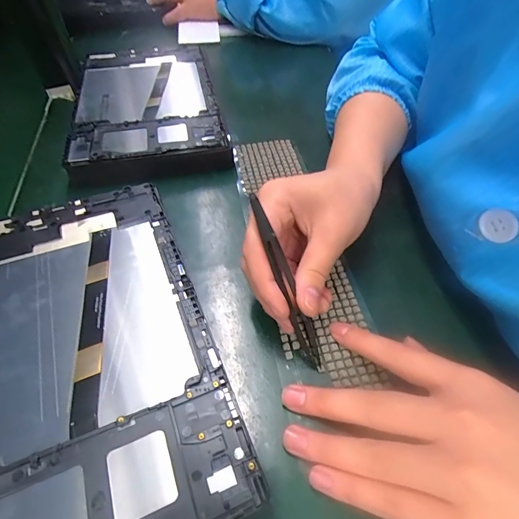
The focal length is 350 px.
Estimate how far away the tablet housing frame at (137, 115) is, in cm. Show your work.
Edges: (63, 158), (233, 158)
Actual size ≈ 19.3 cm
Size in pixels = 233 - 63 = 170 px
Depth = focal length × actual size / size in pixels = 350 × 19.3 / 170 = 39.7 cm
